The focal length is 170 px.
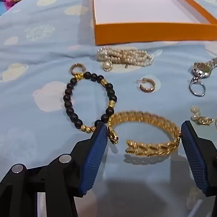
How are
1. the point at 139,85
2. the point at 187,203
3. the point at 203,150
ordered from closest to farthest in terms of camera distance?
the point at 203,150, the point at 187,203, the point at 139,85

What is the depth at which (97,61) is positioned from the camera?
0.684 ft

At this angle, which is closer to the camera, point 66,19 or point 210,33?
point 210,33

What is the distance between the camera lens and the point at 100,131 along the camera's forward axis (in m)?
0.111

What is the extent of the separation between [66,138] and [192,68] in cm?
16.3

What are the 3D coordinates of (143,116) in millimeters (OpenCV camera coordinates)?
(32, 8, 159)

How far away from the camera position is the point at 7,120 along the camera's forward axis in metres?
0.164

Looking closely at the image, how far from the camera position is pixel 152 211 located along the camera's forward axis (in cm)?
11.4

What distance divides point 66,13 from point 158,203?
1.077 ft

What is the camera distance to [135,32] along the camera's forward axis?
0.697 ft

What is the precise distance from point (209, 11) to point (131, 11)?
202 millimetres

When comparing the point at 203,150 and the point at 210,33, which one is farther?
the point at 210,33

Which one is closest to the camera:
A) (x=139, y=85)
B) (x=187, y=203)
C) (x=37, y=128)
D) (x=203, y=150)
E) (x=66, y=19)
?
(x=203, y=150)

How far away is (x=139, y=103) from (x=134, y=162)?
6.1 cm

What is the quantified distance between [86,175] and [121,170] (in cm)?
6.3

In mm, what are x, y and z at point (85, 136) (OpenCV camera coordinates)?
(-21, 25, 154)

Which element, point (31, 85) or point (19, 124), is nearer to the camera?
point (19, 124)

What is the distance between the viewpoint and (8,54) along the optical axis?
0.739 feet

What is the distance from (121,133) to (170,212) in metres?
0.081

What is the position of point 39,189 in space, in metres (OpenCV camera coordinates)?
(-0.035, 0.041, 0.074)

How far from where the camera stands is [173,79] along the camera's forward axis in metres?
0.187

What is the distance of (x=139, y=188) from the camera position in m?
0.125

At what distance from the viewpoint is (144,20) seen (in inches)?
10.49
